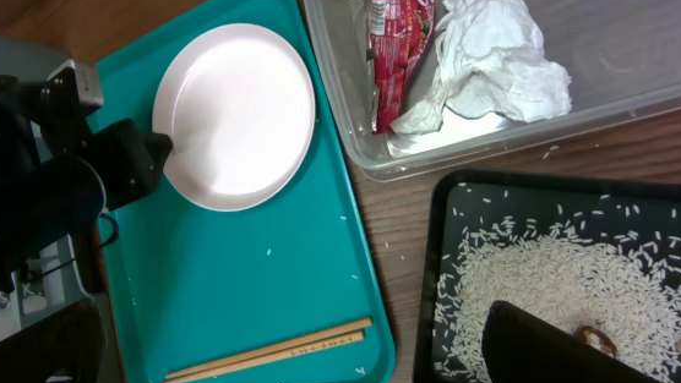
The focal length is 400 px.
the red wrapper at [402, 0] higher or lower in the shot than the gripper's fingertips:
higher
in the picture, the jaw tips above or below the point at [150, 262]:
below
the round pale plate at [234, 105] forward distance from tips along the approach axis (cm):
33.3
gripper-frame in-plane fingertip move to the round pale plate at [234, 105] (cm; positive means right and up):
-6.2, -3.4
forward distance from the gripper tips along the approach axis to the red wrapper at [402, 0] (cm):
29.0
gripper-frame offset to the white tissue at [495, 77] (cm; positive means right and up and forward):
15.1, 1.5, 22.9
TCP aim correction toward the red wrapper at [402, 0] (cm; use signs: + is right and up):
9.0, 6.7
